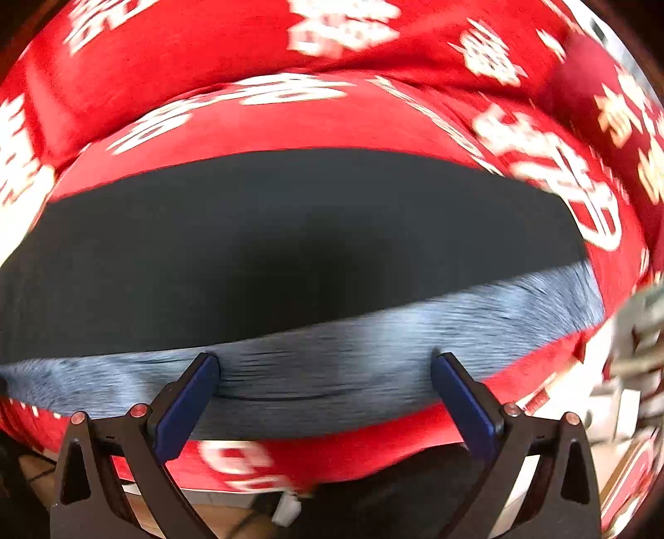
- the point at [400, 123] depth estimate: 23 centimetres
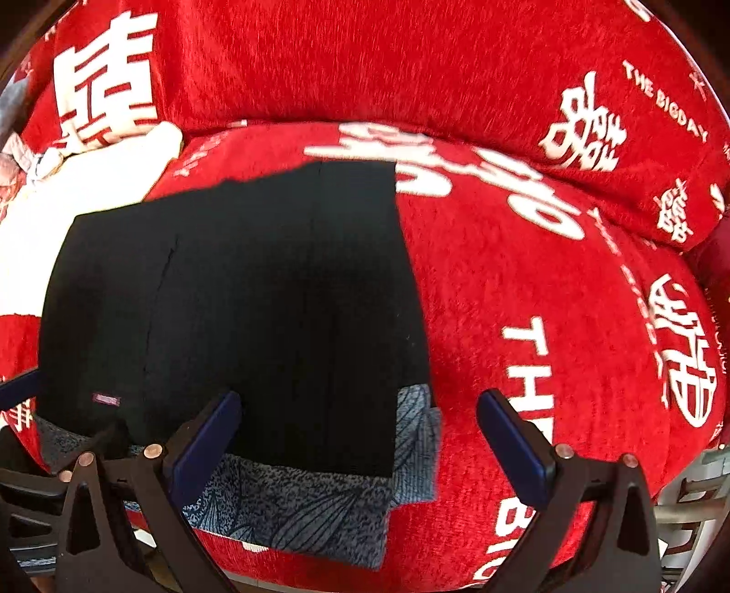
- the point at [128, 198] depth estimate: 25 centimetres
